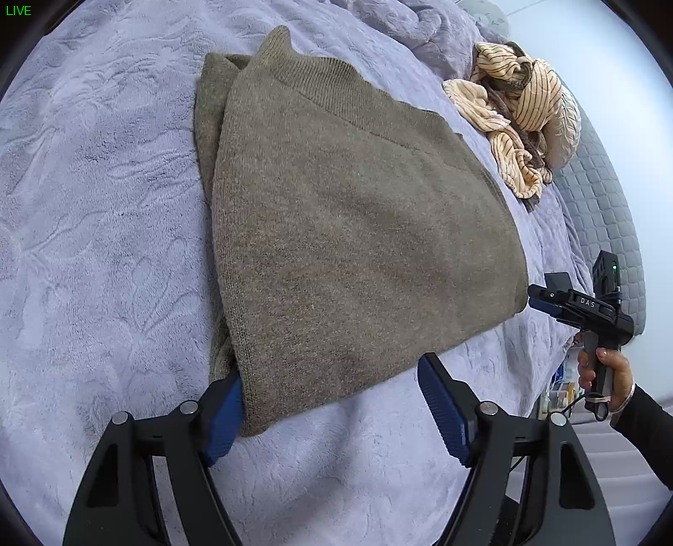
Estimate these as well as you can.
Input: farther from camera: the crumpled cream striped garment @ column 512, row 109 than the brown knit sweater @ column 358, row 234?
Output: Yes.
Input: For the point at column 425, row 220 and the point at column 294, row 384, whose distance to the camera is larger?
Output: point at column 425, row 220
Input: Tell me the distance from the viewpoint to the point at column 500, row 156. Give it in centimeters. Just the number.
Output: 49.2
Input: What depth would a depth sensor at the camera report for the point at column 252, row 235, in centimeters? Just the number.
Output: 10.7
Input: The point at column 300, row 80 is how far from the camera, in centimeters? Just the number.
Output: 14.9
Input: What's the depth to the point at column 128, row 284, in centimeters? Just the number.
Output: 8.8
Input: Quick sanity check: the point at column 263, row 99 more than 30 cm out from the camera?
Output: No.
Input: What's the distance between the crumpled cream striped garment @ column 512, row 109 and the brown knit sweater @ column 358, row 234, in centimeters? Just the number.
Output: 77.4
